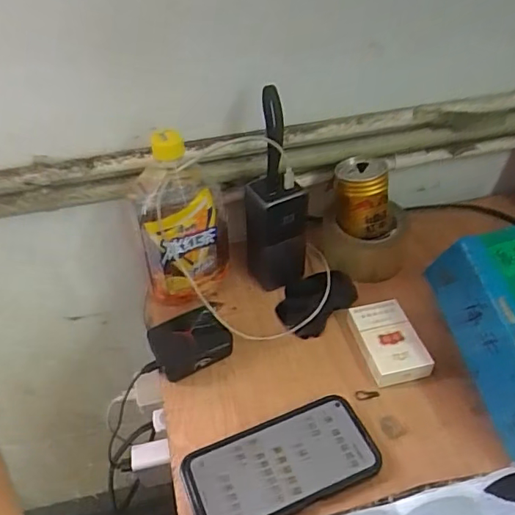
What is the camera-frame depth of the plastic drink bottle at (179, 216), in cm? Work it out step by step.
Opposite edges: (154, 131), (193, 296)
Physical size parallel to the image plane ≈ 18.2 cm
Size in pixels = √((193 − 154)² + (296 − 131)²) = 170 px
Focal length ≈ 520 px
Distance from the camera = focal length × physical size / size in pixels = 520 × 18.2 / 170 = 55.7 cm
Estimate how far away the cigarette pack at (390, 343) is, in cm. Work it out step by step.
Opposite edges: (372, 303), (409, 382)
Physical size parallel to the image plane ≈ 9.0 cm
Size in pixels = √((409 − 372)² + (382 − 303)²) = 87 px
Distance from the camera = focal length × physical size / size in pixels = 520 × 9.0 / 87 = 53.8 cm
